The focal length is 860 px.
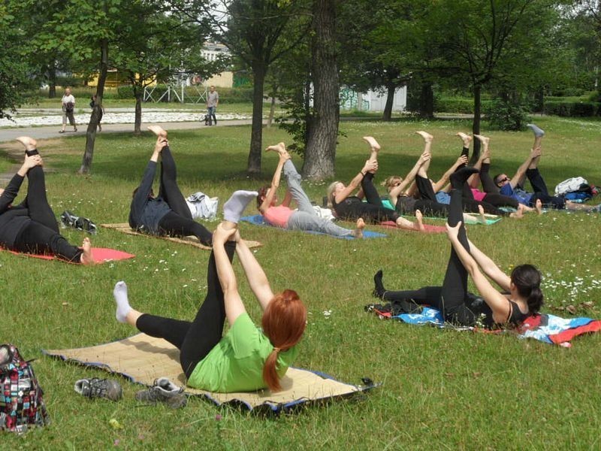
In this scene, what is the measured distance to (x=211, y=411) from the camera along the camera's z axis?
17.7ft

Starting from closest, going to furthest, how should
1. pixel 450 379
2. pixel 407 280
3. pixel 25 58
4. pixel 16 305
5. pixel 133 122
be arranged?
pixel 450 379 < pixel 16 305 < pixel 407 280 < pixel 25 58 < pixel 133 122

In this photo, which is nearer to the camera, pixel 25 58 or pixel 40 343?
pixel 40 343

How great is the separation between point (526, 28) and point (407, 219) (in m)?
9.81

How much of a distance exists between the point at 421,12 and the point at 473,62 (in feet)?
6.03

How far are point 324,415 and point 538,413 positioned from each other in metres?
1.35

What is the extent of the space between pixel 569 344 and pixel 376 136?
98.0 ft

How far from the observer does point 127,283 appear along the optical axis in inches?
357

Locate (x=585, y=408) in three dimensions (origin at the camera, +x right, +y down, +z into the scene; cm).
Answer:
(184, 118, 553)

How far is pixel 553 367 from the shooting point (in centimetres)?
634

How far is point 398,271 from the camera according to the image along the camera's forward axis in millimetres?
10062

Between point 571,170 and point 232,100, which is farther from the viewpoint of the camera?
point 232,100

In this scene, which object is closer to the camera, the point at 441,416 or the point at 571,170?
the point at 441,416

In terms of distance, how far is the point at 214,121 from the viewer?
139 feet

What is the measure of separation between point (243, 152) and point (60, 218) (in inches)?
619

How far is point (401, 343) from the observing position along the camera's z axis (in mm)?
7082

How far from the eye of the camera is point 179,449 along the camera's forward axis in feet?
15.9

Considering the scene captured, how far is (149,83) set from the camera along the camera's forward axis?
2928 cm

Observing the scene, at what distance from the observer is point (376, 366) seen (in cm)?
648

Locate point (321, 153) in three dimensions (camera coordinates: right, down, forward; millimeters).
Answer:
(475, -1651, 19688)

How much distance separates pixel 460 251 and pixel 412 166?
18.3 metres

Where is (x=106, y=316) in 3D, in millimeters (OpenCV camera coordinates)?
(-1779, 836, 7836)

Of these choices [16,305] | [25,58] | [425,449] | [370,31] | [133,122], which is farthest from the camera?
[133,122]
